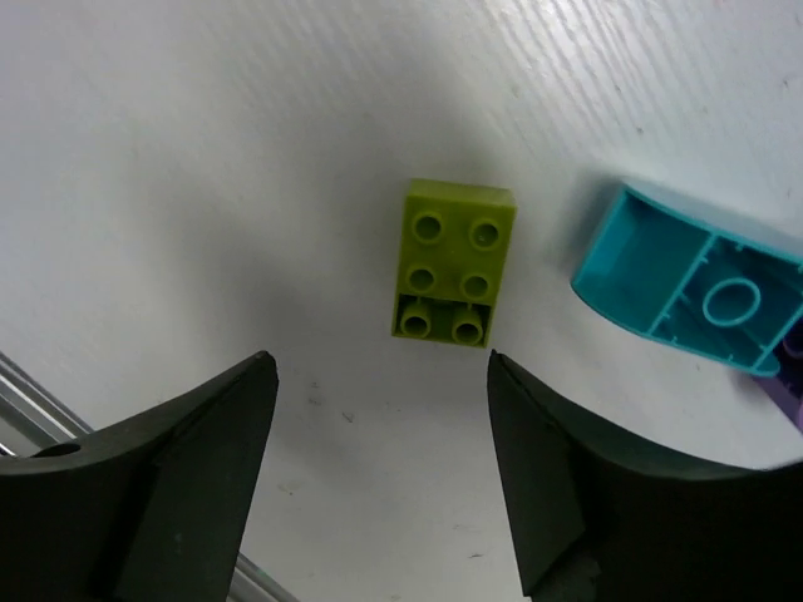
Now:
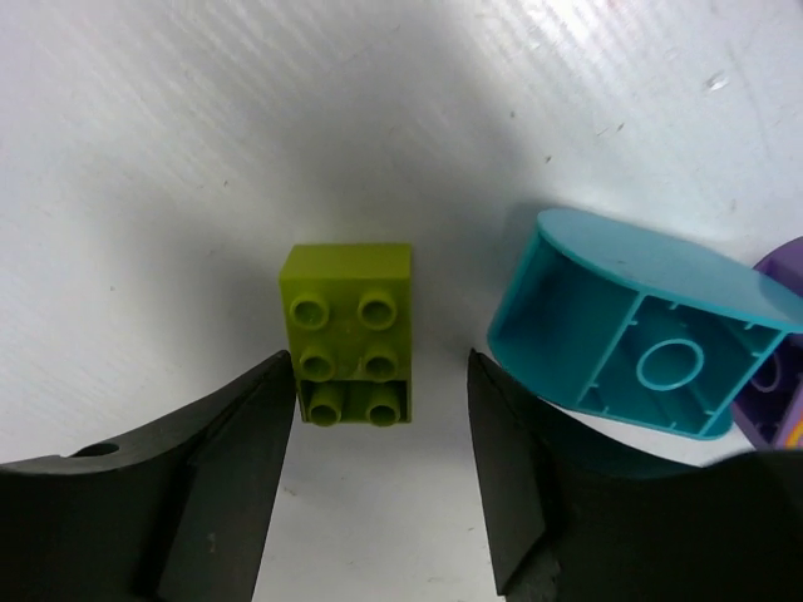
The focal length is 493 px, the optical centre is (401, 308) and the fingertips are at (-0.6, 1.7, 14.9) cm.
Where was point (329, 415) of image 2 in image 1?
[420, 327]
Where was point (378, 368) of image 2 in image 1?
[472, 288]
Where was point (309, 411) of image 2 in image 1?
[401, 323]
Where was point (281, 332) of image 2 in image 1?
[389, 251]
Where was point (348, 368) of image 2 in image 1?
[448, 284]
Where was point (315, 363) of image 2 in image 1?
[420, 276]
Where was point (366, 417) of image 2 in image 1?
[452, 333]
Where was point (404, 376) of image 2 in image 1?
[490, 302]
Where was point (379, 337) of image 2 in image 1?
[481, 258]
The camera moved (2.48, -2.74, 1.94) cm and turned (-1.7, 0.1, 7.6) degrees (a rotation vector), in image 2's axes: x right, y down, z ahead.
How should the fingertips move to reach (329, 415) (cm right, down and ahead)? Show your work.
In image 1: (420, 327)
Lens distortion: small
Corrected for the turn = (420, 327) rotated by (1.7, -0.1, -7.6) degrees = (421, 310)
Disparity in y = 310 - 415 = -105 px
Pixels from centre = 310 - 308 = 2 px
Depth = (focal length * move down - pixels from centre * move ahead) / disparity = (493 * (-2.74) - 2 * 1.94) / (-105) = (-1350.82 - 3.88) / (-105) = -1354.7 / (-105) = 12.9 cm
Right of the camera = (x - centre x) * depth / focal length = (329 - 401) * 12.9 / 493 = -1.9 cm
Down from the camera = (y - centre y) * depth / focal length = (415 - 308) * 12.9 / 493 = 2.8 cm
Offset = (right, down, depth) - fingertips = (-1.9, 2.8, 12.9) - (-0.6, 1.7, 14.9) = (-1.3, 1.1, -2.0) cm
Would closing now pinch that exact spot? yes
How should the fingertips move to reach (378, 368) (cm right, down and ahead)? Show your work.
In image 1: (472, 288)
Lens distortion: small
Corrected for the turn = (472, 288) rotated by (1.7, -0.1, -7.6) degrees = (467, 264)
Disparity in y = 264 - 368 = -104 px
Pixels from centre = 264 - 308 = -44 px
Depth = (focal length * move down - pixels from centre * move ahead) / disparity = (493 * (-2.74) - (-44) * 1.94) / (-104) = (-1350.82 - (-85.36)) / (-104) = -1265.46 / (-104) = 12.2 cm
Right of the camera = (x - centre x) * depth / focal length = (378 - 401) * 12.2 / 493 = -0.6 cm
Down from the camera = (y - centre y) * depth / focal length = (368 - 308) * 12.2 / 493 = 1.5 cm
Offset = (right, down, depth) - fingertips = (-0.6, 1.5, 12.2) - (-0.6, 1.7, 14.9) = (0.0, -0.2, -2.7) cm
Would closing now pinch that exact spot? no
